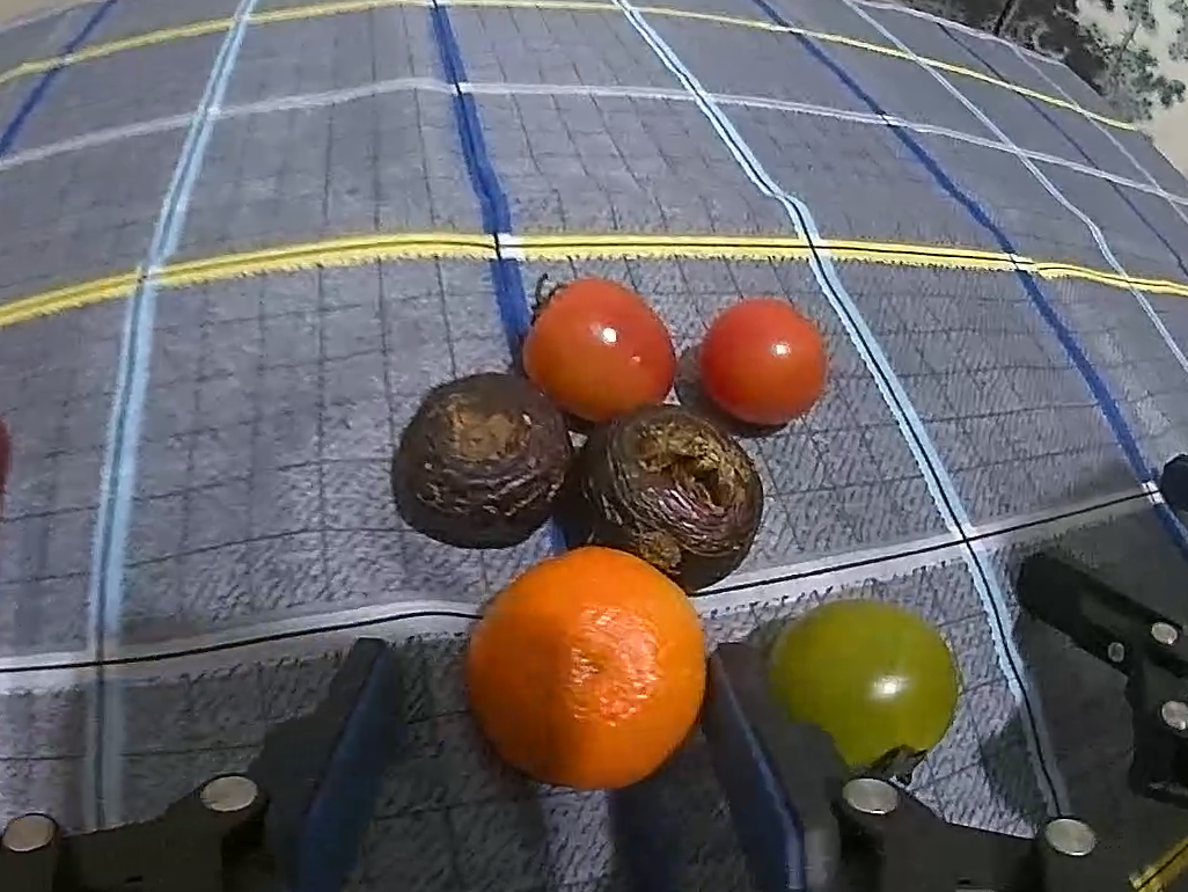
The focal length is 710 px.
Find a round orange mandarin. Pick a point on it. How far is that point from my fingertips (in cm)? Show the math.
Where the fingertips would meet: at (544, 654), depth ~ 13.1 cm
Round orange mandarin: at (587, 669), depth ~ 10.1 cm
Ahead = object depth - fingertip depth = 10.1 - 13.1 = -3.0 cm
Right of the fingertips ~ 0.6 cm
Down from the fingertips ~ -0.6 cm
Total distance = sqrt(ahead**2 + right**2 + down**2) = sqrt((-3.0)**2 + 0.6**2 + (-0.6)**2) = 3.1 cm
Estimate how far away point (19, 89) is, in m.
0.250
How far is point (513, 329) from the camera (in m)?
0.180
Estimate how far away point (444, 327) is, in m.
0.177
